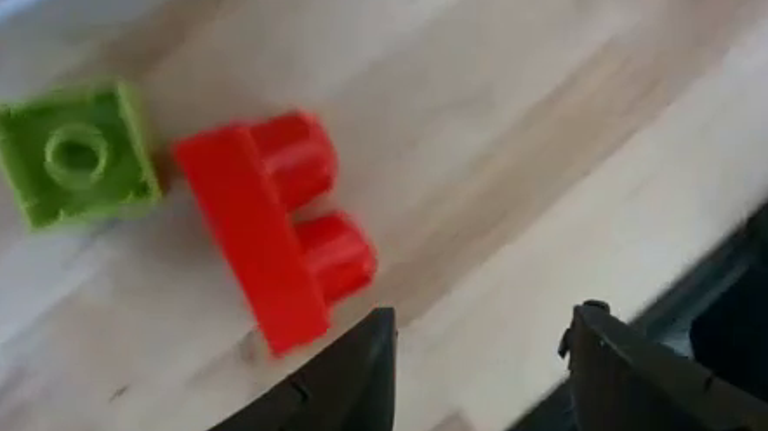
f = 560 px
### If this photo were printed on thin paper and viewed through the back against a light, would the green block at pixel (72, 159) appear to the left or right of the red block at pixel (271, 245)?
right

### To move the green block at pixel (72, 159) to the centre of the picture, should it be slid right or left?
right

